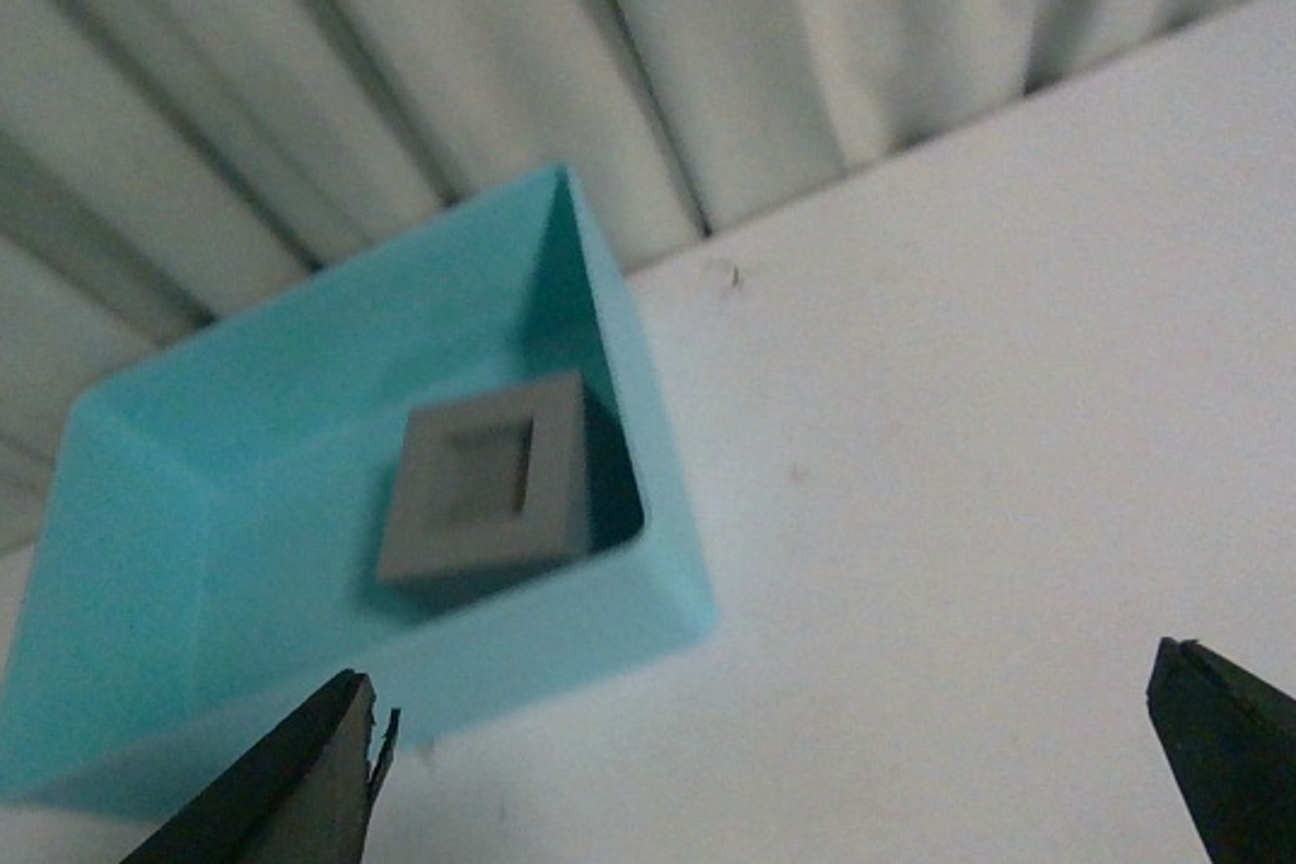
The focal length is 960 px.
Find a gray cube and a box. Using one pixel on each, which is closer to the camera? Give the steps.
Gray cube: pixel (491, 498), depth: about 42.1 cm
Box: pixel (201, 585), depth: about 56.3 cm
Depths: 42.1 < 56.3
Closer to the camera: gray cube
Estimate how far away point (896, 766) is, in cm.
37.2
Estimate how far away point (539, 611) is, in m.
0.361
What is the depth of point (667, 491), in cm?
40.1
